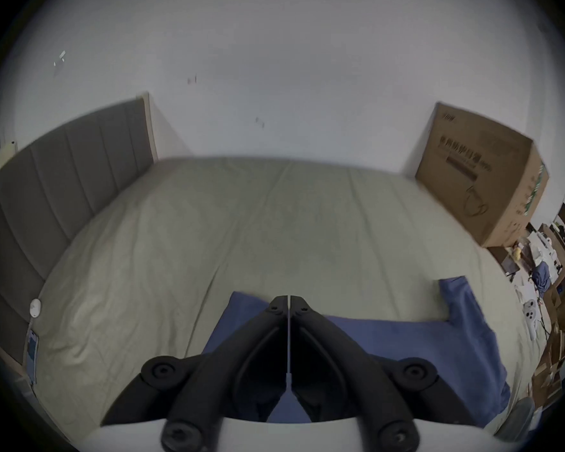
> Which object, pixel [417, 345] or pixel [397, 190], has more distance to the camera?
Pixel [397, 190]
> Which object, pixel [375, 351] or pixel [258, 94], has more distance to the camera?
Pixel [258, 94]
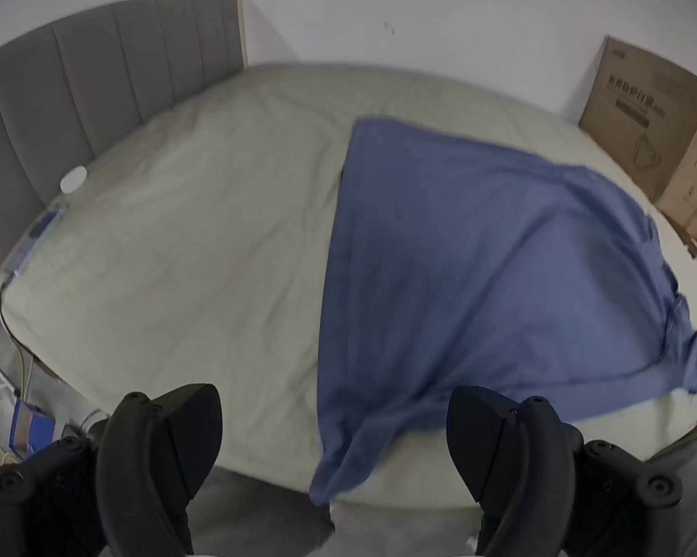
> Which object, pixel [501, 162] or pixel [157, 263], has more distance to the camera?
Pixel [501, 162]
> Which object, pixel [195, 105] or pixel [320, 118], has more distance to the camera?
Pixel [195, 105]
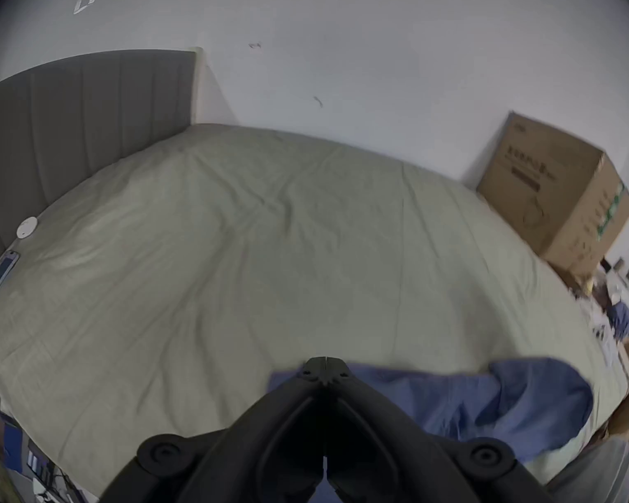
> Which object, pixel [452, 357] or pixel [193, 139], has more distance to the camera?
Pixel [193, 139]
